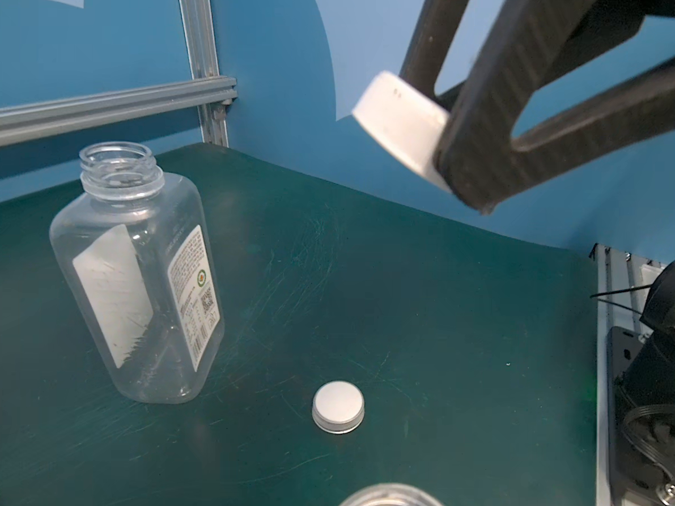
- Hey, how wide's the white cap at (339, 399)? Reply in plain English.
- My estimate is 0.037 m.
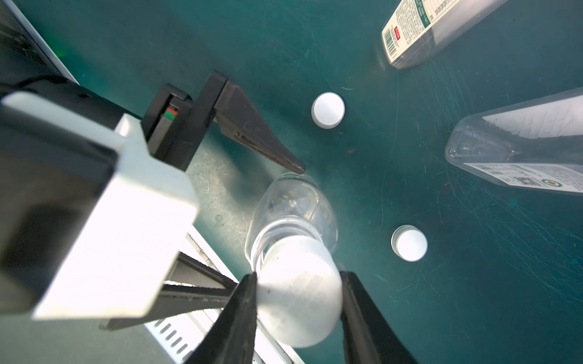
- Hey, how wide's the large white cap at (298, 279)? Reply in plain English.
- My estimate is 0.034 m.
